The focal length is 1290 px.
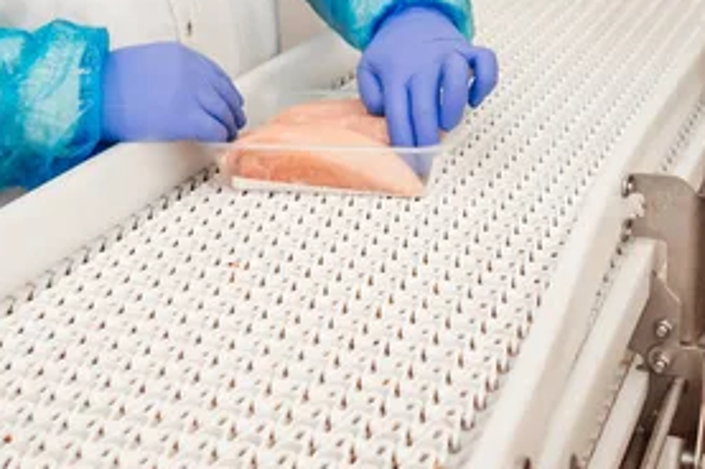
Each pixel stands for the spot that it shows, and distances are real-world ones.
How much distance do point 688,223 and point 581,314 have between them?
24 centimetres

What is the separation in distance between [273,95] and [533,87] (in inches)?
11.1

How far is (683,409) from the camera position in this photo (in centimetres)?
131

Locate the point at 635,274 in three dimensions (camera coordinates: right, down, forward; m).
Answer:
(0.22, 0.03, 1.03)

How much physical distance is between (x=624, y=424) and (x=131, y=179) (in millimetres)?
462

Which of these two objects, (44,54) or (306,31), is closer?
(44,54)

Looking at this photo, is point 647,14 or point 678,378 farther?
point 647,14

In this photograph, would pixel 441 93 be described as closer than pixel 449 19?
Yes

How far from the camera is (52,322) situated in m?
0.94

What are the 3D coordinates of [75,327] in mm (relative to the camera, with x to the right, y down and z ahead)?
(-200, 67, 927)

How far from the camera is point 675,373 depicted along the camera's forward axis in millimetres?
1129

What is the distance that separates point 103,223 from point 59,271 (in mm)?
75

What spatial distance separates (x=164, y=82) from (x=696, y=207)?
0.48m

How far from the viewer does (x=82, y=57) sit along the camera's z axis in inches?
45.7

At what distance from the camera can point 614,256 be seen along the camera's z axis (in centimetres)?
108

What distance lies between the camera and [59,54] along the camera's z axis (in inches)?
45.8

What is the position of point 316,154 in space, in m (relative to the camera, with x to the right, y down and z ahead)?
(-0.03, -0.07, 1.12)

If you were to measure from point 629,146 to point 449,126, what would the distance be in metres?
0.18

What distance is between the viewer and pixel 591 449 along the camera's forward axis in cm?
96

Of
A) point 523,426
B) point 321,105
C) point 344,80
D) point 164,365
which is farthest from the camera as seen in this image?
point 344,80

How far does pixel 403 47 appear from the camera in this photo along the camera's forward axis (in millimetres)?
1271

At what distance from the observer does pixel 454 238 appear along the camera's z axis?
3.39 feet

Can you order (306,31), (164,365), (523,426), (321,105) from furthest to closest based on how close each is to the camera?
(306,31), (321,105), (164,365), (523,426)
